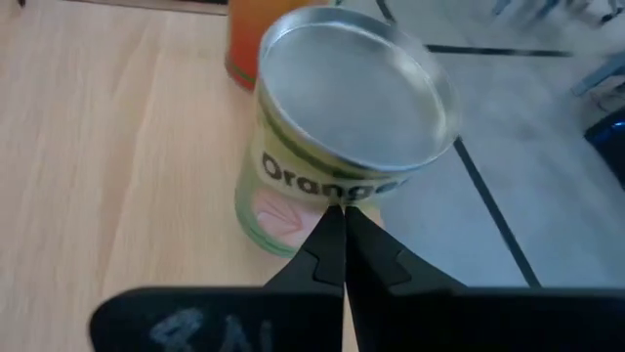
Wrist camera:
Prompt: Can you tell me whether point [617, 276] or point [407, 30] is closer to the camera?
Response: point [617, 276]

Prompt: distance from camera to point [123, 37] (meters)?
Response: 0.21 m

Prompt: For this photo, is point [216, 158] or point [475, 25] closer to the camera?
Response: point [216, 158]

